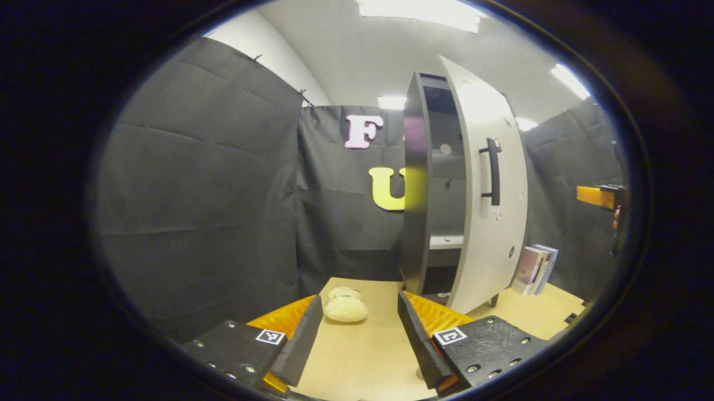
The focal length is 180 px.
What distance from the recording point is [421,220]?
480 mm

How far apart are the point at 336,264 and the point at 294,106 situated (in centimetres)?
124.8

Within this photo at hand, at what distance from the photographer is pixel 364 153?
3.850ft

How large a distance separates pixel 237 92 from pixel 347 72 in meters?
2.149

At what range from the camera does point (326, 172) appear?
1099 mm

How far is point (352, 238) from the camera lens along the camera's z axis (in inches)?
39.58

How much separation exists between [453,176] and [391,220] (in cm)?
46.3

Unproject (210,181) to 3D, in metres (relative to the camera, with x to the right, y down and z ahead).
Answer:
(-0.566, -0.092, 0.511)

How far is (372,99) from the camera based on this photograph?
9.156 ft

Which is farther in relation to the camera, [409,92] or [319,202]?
[319,202]

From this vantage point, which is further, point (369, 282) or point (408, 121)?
point (369, 282)

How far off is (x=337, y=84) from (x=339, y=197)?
2504 millimetres

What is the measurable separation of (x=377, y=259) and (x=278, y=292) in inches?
24.38

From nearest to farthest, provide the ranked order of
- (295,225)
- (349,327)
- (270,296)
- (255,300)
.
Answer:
(349,327) → (255,300) → (270,296) → (295,225)

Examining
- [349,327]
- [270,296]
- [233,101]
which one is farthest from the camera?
[270,296]

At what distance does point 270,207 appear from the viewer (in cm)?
86.2

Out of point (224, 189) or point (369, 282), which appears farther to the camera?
point (369, 282)

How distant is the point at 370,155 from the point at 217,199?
3.158 ft

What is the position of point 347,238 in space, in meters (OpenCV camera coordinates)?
(-0.052, 0.239, 1.007)

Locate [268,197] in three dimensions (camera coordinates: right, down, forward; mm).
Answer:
(-464, -29, 855)

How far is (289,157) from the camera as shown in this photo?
104.3 cm

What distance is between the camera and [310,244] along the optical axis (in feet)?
3.349

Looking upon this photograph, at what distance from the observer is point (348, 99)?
2.795m
